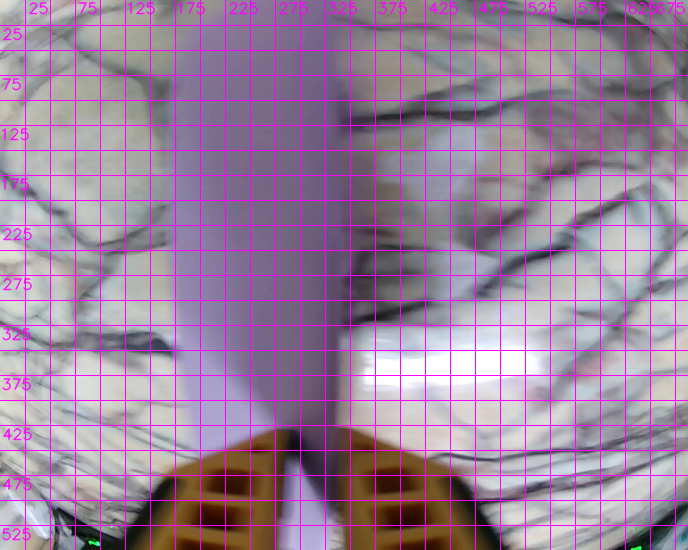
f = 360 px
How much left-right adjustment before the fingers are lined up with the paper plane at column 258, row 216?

Close to 11 millimetres left.

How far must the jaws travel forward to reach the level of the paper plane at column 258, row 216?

Estimated 55 millimetres.

